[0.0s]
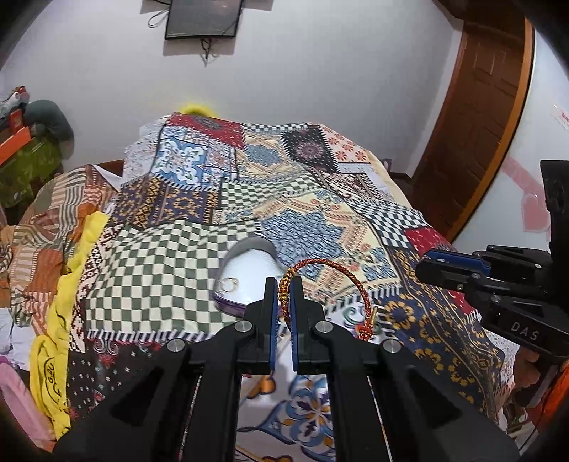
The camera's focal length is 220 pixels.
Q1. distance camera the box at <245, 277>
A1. That's 0.249 meters.

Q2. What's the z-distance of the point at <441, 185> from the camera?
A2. Approximately 1.614 meters.

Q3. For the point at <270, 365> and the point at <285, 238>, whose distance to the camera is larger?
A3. The point at <285, 238> is more distant.

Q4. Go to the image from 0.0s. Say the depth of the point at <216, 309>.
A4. The depth is 0.234 meters.

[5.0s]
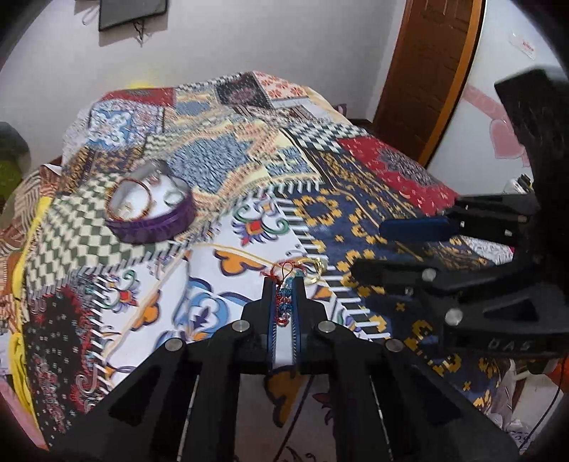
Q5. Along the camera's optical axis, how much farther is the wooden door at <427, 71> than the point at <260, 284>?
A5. 1.021 meters, approximately.

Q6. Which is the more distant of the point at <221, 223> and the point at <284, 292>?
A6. The more distant is the point at <221, 223>.

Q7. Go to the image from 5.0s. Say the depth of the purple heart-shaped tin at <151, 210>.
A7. I'd say 0.192 meters.

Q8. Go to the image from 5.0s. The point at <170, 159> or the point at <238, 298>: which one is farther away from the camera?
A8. I think the point at <170, 159>.

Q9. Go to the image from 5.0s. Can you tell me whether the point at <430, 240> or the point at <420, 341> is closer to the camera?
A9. The point at <420, 341> is nearer.

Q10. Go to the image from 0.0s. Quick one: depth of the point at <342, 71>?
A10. It's 1.173 meters away.

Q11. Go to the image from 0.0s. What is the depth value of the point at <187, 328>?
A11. Depth: 0.202 meters.

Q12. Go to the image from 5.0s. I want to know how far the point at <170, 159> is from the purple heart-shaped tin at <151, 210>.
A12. Around 0.109 meters, point to point.

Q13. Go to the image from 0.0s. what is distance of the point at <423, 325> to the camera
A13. The camera is 0.201 meters from the point at <423, 325>.

